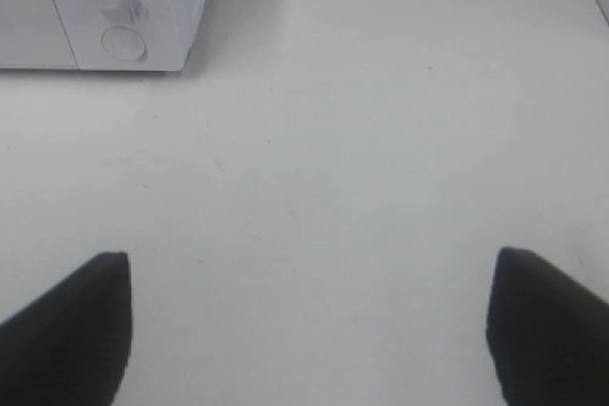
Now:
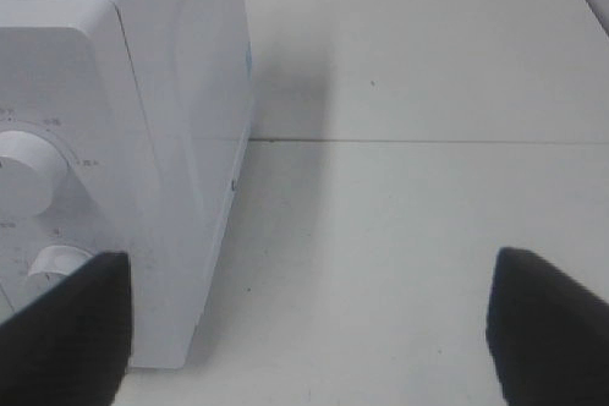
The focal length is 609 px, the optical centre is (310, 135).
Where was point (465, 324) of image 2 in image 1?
[384, 53]
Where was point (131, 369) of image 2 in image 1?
[143, 79]
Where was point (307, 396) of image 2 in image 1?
[271, 91]
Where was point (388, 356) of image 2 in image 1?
[328, 70]
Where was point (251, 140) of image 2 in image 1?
out of view
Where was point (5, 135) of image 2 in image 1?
out of view
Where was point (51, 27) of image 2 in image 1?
out of view
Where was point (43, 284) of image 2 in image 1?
out of view
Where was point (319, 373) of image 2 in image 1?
[279, 80]
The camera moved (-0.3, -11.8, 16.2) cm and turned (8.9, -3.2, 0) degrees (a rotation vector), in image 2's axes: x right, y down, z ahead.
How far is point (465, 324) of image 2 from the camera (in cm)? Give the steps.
Match in image 1: (384, 53)
Lens distortion: small
With the camera's turn undone = (384, 53) rotated by (-8.9, 3.2, 0) degrees = (418, 148)
Disparity in y = 148 - 324 = -176 px
Pixels from centre = 148 - 135 = 13 px
Depth = (focal length · move down - pixels from centre · move ahead) / disparity = (609 · (-11.8) - 13 · 16.2) / (-176) = (-7186.2 - 210.6) / (-176) = -7396.8 / (-176) = 42.0 cm
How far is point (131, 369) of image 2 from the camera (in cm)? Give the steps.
Match in image 1: (143, 79)
Lens distortion: small
With the camera's turn undone = (143, 79) rotated by (-8.9, 3.2, 0) degrees = (179, 174)
Disparity in y = 174 - 369 = -195 px
Pixels from centre = 174 - 135 = 39 px
Depth = (focal length · move down - pixels from centre · move ahead) / disparity = (609 · (-11.8) - 39 · 16.2) / (-195) = (-7186.2 - 631.8) / (-195) = -7818 / (-195) = 40.1 cm
